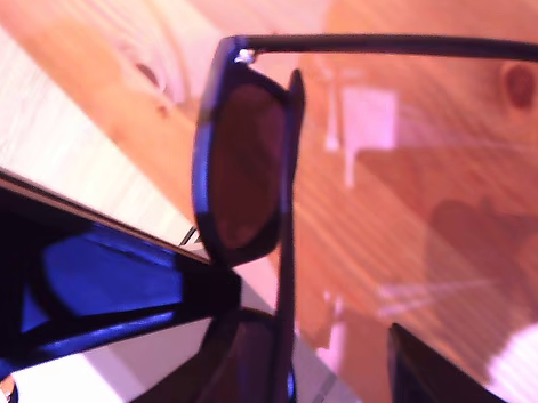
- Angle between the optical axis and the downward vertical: 28 deg
